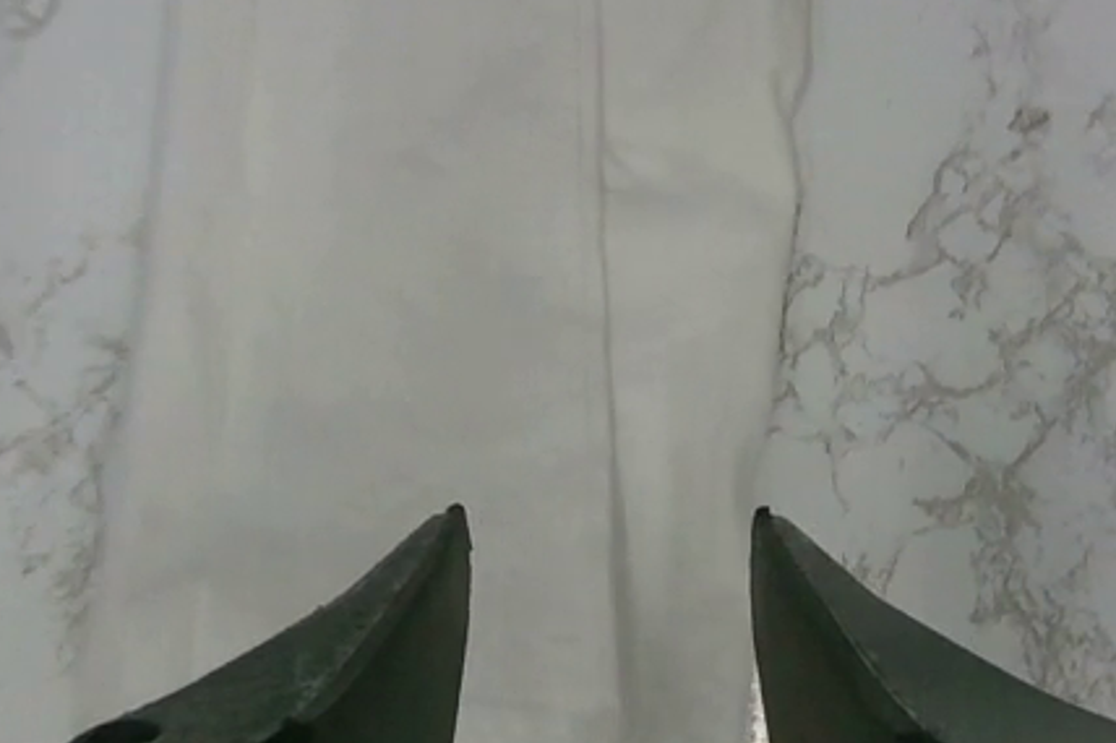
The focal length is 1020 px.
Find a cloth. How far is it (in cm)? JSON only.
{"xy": [473, 225], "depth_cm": 28.6}
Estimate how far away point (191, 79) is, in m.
0.288
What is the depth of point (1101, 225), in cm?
29.5
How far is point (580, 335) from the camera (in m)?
0.281
